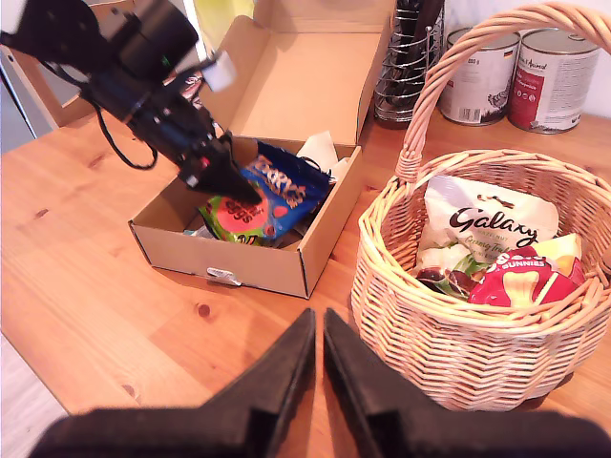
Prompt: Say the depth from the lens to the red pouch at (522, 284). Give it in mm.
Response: 322 millimetres

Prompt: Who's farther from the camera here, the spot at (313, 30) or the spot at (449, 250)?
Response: the spot at (313, 30)

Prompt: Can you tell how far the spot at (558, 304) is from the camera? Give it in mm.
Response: 254 millimetres

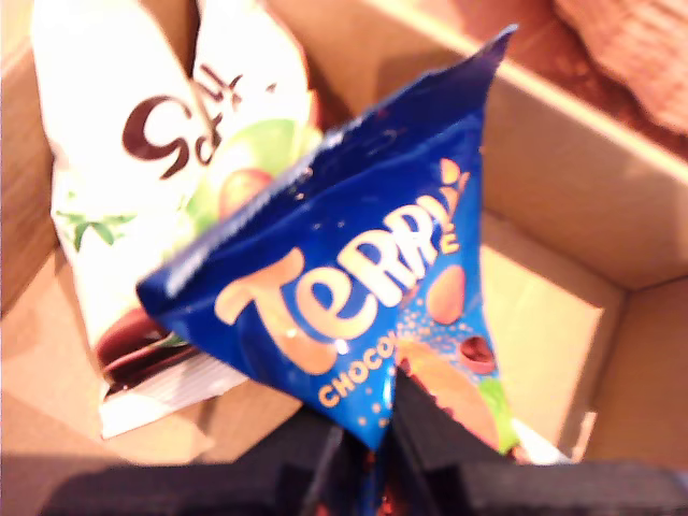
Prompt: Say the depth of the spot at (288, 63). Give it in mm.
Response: 157 millimetres

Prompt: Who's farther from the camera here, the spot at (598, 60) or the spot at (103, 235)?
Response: the spot at (598, 60)

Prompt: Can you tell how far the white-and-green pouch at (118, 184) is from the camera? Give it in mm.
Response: 131 millimetres

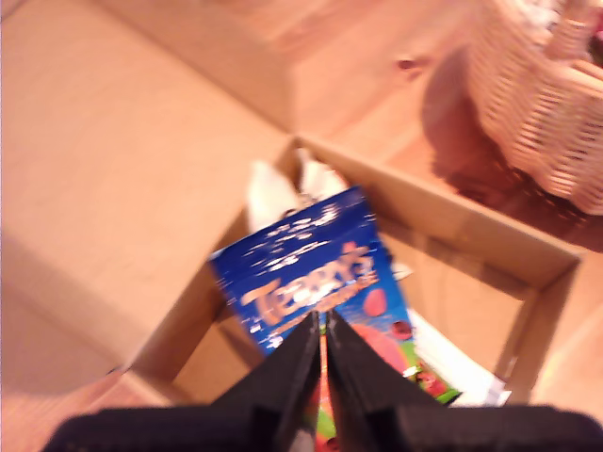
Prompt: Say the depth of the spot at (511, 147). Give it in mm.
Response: 308 millimetres

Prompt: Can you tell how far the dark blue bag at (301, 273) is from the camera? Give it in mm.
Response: 272 millimetres

